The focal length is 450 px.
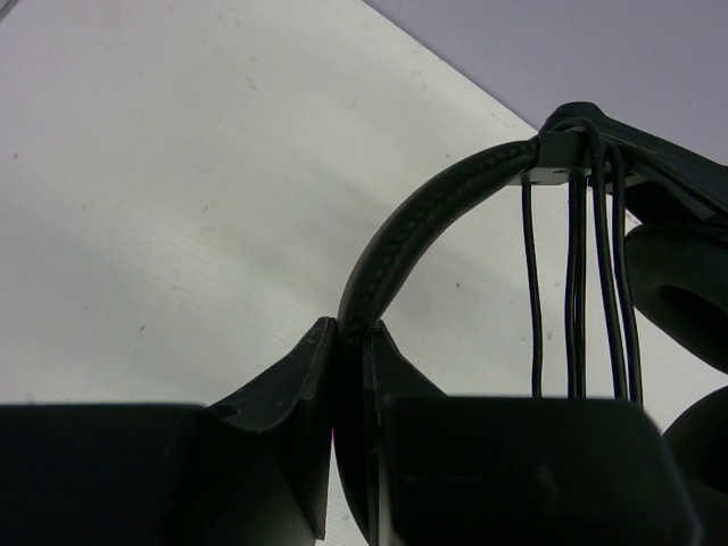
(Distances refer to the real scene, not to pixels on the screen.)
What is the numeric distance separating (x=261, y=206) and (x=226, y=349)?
0.348 feet

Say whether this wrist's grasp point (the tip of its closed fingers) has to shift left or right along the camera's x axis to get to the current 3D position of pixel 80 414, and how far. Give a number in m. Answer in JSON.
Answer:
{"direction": "left", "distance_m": 0.016}

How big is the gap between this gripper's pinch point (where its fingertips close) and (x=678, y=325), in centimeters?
12.0

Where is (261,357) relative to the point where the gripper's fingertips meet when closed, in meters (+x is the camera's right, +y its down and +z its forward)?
(-0.070, 0.040, 0.168)

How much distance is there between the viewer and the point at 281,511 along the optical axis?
0.211 feet

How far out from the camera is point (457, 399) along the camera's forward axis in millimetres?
35

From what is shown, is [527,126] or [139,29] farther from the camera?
[527,126]

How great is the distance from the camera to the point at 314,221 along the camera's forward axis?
337 mm

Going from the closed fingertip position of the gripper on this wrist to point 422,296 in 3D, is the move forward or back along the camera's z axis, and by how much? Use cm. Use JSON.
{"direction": "forward", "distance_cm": 20.6}

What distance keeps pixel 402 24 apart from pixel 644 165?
29.1cm

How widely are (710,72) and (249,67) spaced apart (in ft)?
1.054

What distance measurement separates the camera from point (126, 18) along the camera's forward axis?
0.312 meters

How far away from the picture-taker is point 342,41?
1.166ft

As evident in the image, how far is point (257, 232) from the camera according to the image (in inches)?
12.77

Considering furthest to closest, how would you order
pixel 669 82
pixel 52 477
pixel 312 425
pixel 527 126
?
pixel 527 126, pixel 669 82, pixel 312 425, pixel 52 477

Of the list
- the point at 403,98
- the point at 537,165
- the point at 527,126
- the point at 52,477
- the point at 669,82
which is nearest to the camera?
the point at 52,477

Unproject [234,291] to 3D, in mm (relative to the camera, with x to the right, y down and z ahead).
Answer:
(-94, 9, 316)

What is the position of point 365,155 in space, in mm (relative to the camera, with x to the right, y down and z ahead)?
(-1, -98, 353)

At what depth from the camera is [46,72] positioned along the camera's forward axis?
11.60 inches

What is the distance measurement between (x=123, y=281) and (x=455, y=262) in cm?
24.7

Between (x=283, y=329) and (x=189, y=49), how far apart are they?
8.50 inches

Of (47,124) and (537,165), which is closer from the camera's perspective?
(537,165)

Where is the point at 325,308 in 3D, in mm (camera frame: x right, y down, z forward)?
(-31, 22, 333)

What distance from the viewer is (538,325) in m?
0.375

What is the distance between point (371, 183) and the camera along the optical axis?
352mm

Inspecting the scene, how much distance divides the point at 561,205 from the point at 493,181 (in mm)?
306

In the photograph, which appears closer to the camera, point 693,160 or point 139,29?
point 693,160
